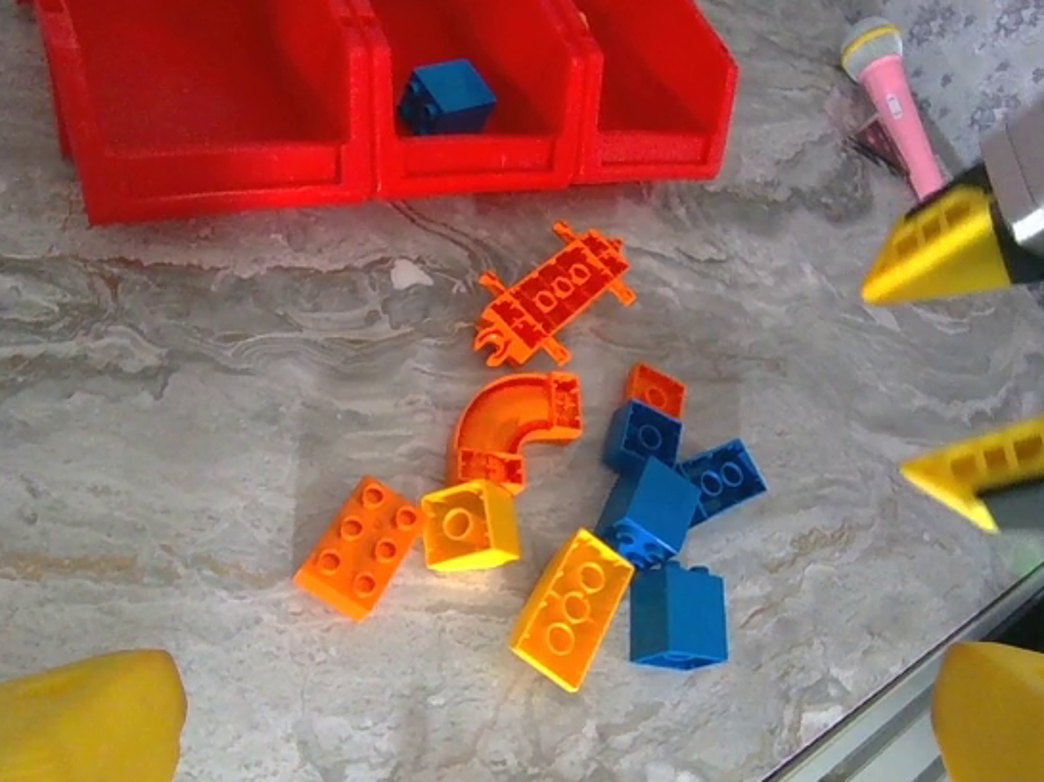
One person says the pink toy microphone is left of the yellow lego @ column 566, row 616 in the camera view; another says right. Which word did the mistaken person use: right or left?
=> left
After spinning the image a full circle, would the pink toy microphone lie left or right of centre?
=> right
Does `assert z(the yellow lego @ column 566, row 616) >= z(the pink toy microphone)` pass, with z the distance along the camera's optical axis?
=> no
